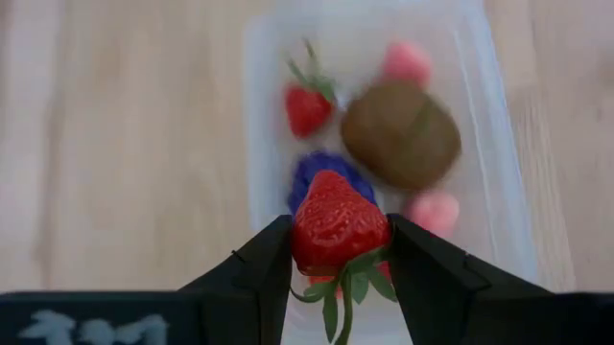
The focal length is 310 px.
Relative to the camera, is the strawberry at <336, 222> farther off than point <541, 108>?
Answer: no
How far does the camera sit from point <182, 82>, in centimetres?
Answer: 21.8 cm
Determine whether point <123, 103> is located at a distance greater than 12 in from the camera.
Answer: no
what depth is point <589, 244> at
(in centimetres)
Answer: 18.1 cm
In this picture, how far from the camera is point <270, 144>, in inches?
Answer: 8.1 in
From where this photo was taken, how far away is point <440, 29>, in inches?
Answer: 8.2 in
